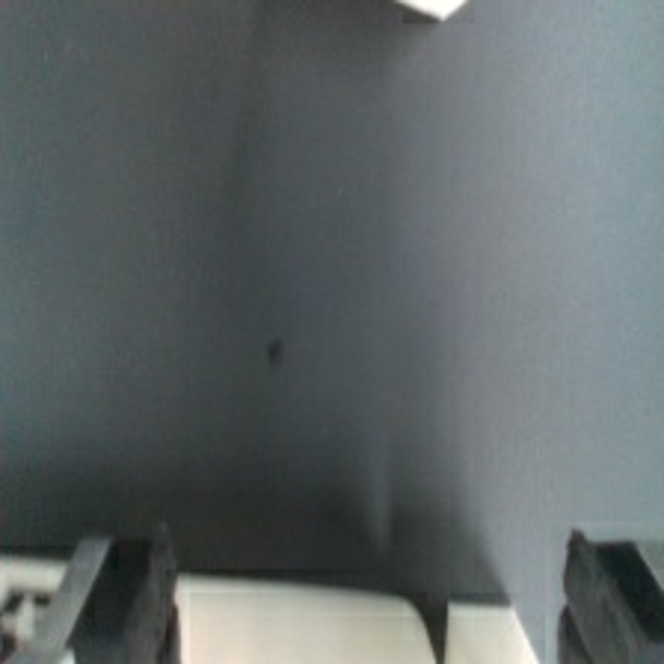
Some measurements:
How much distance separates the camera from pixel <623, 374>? 0.137 meters.
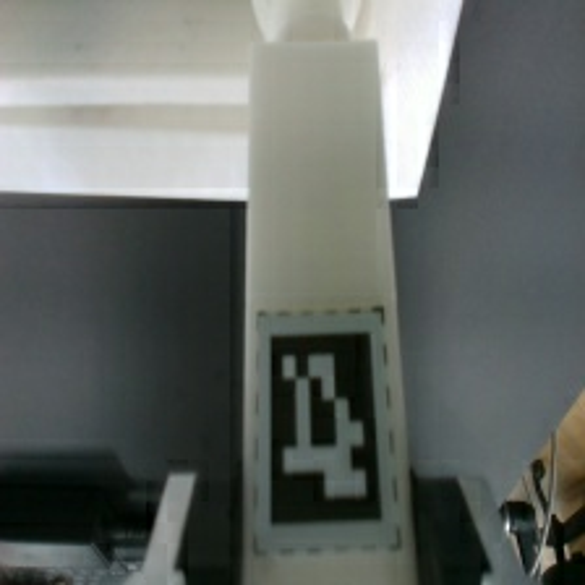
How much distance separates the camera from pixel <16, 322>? 0.263 meters.
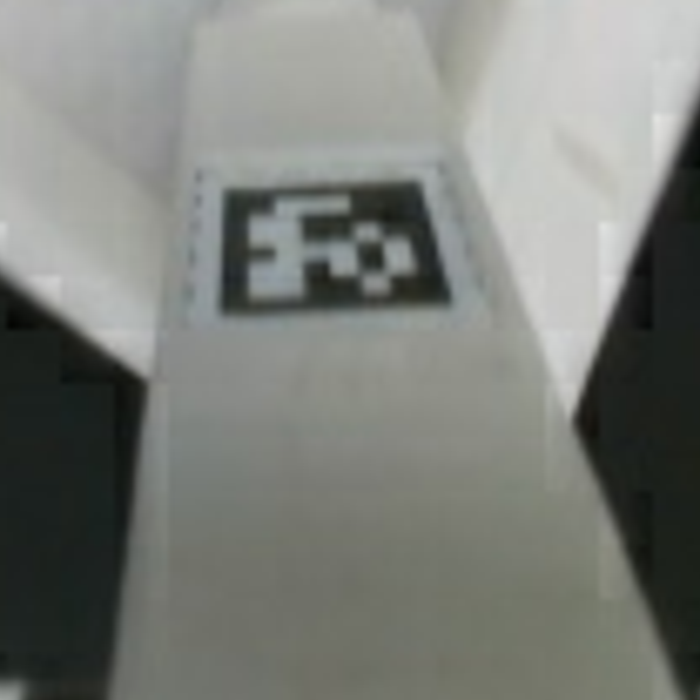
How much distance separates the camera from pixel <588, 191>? 0.158 meters.
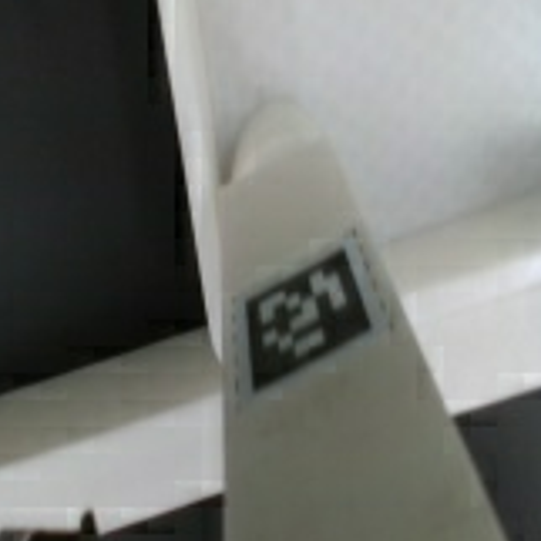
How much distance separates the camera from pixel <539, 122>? 0.176 meters.
